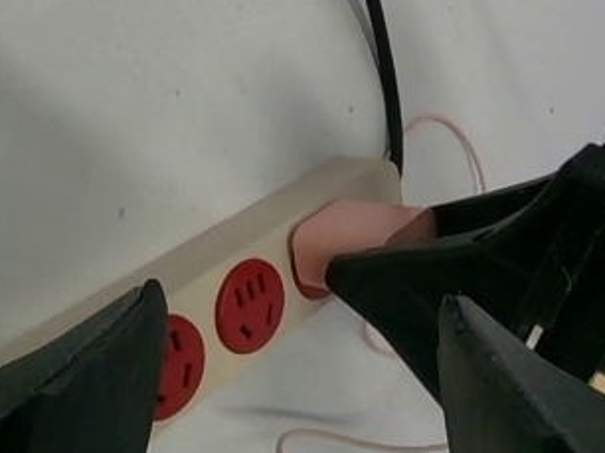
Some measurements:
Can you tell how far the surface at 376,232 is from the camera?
298 mm.
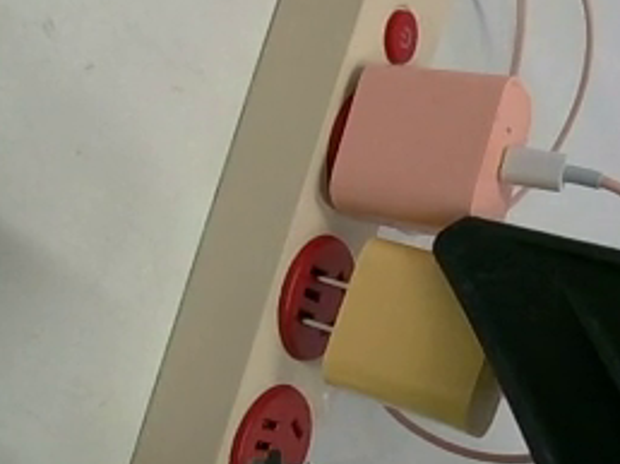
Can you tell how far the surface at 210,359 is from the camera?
256 mm.
